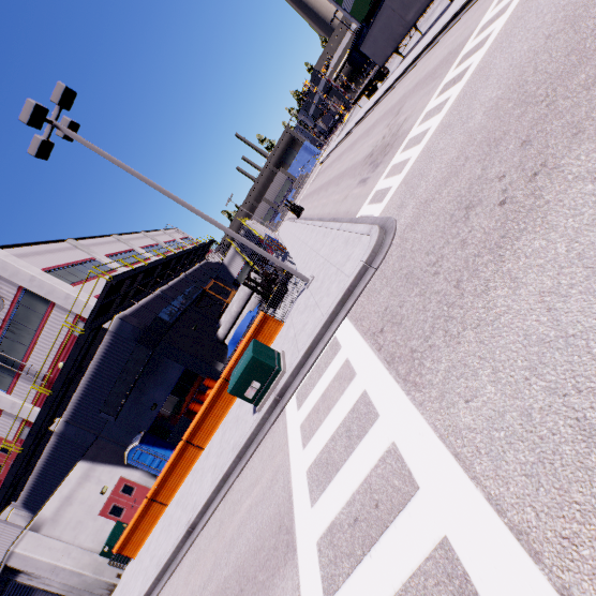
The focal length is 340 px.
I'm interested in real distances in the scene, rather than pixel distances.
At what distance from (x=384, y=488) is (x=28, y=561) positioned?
19.3 metres

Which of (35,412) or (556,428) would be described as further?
(35,412)

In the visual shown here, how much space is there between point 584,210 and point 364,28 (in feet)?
181

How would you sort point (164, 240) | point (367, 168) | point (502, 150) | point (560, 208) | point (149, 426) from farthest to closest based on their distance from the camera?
point (164, 240) > point (149, 426) > point (367, 168) > point (502, 150) > point (560, 208)

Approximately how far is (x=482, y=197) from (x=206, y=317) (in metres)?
26.3

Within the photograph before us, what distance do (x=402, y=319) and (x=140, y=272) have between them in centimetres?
1891

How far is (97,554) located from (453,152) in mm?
22116

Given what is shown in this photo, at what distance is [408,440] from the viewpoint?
4114 mm

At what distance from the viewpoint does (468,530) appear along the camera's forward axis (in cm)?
284

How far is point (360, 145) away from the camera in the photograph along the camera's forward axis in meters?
24.7

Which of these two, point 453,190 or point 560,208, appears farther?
point 453,190

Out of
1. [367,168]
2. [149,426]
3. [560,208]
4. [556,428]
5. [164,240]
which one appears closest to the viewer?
[556,428]

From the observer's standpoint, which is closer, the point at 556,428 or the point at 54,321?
the point at 556,428

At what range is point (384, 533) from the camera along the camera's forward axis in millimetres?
3653

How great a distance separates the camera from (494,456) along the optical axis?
3012mm

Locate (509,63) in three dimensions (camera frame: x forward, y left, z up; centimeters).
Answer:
(786, -478, 525)

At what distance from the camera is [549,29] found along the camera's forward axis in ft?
22.8

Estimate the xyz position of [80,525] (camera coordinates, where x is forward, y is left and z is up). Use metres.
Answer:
(17.16, 11.00, -11.59)

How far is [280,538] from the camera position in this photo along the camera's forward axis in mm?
5544

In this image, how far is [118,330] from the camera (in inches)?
828

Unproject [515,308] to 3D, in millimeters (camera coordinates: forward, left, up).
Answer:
(3766, -2429, -123)

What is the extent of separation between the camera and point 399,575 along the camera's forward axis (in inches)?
126

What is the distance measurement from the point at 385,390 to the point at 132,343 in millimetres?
20080
